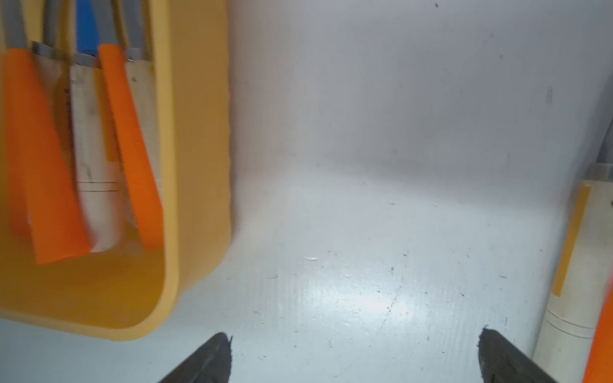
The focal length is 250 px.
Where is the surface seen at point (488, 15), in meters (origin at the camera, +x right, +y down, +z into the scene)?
(0.106, -0.095, 0.137)

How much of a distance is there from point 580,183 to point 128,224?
0.315 metres

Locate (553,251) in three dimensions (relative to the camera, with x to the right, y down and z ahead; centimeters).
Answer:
(15.4, 3.5, 13.9)

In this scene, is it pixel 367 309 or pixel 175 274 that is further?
pixel 367 309

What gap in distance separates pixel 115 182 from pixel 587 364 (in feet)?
1.084

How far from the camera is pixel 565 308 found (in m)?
0.126

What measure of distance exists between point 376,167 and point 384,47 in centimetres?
7.1

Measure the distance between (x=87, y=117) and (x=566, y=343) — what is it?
327mm

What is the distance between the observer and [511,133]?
0.139 meters

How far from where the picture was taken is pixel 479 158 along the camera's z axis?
146 mm

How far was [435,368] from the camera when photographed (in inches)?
6.63

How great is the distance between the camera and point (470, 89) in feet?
0.471

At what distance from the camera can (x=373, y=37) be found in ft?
0.512

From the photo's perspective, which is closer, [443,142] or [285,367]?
[443,142]

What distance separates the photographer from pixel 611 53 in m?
0.121

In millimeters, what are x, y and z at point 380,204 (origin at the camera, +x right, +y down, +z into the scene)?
(52, 9, 166)

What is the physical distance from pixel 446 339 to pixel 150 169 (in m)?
0.244

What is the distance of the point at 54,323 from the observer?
171 millimetres

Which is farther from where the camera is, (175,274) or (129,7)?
(129,7)

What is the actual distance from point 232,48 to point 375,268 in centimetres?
17.7

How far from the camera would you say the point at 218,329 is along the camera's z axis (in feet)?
0.707
